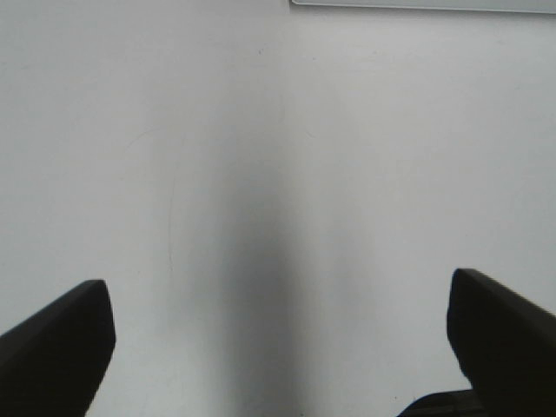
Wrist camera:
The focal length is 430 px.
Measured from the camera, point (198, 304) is 12.0 inches away.
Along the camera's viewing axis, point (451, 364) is 12.5 inches out.
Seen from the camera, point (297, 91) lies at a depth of 13.9 inches.
